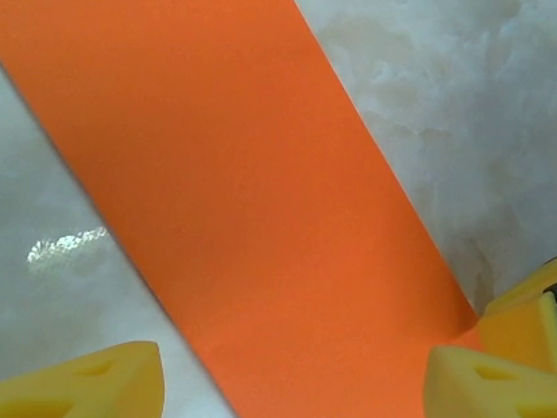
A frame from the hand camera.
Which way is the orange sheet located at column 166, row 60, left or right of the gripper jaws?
left

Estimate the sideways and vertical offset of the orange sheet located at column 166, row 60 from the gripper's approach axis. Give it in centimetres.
4.0 centimetres left and 3.2 centimetres up

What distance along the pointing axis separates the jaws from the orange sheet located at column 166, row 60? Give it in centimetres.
~9.3 centimetres

